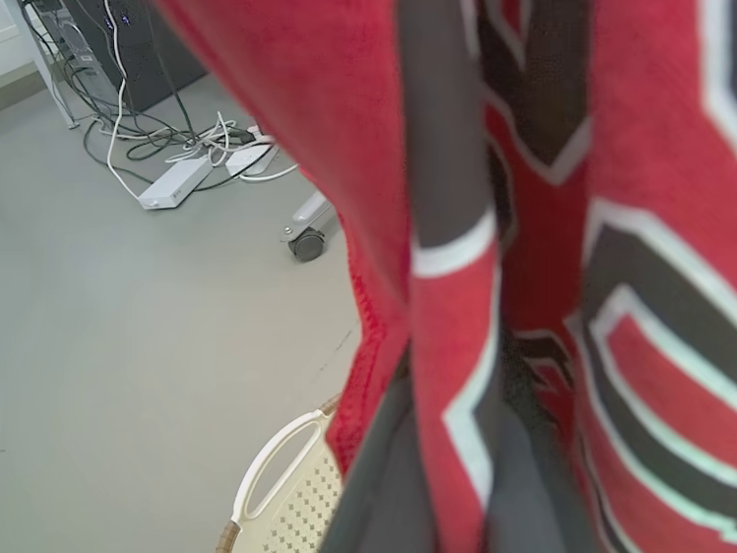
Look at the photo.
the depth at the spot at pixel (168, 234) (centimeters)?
115.0 centimeters
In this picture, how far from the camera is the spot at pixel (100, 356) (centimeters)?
89.7 centimeters
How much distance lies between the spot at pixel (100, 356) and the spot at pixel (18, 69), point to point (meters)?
2.272 meters
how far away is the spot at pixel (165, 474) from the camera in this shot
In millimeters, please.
677 millimeters
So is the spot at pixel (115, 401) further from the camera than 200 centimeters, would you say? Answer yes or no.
no
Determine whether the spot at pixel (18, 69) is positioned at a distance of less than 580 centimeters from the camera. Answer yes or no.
yes
